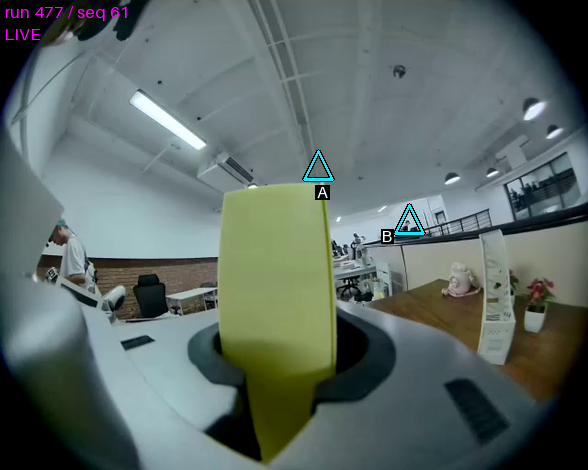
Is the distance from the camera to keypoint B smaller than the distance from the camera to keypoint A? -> No
